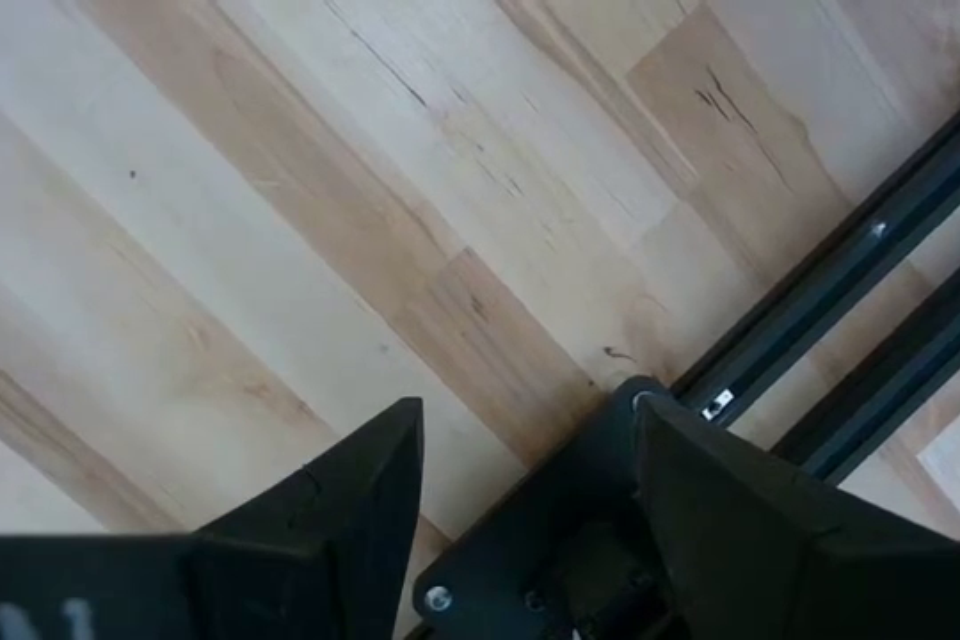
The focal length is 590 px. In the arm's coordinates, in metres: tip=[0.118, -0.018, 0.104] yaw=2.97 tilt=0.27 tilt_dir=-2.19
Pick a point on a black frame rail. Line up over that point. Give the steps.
Black frame rail: at (896, 338)
Where the gripper would land: (461, 332)
Gap right in the picture ≈ 0.194 m
Gap up in the picture ≈ -0.006 m
Picture right, in the arm's axes = (cos(yaw), sin(yaw)) = (cos(2.97), sin(2.97)) = (-0.985, 0.171)
Picture up, in the arm's axes = (-sin(yaw), cos(yaw)) = (-0.171, -0.985)
Move = gap right × picture right + gap up × picture up = 0.194 × (-0.985, 0.171) + (-0.006) × (-0.171, -0.985) = (-0.190, 0.039) m
Goal = tip + move = (0.118, -0.018) + (-0.190, 0.039) = (-0.072, 0.021) m
Length of the move = √((-0.190)² + 0.039²) = 0.194 m
Already lined up (within 0.02 m)? 0.194 ≥ 0.02, so no
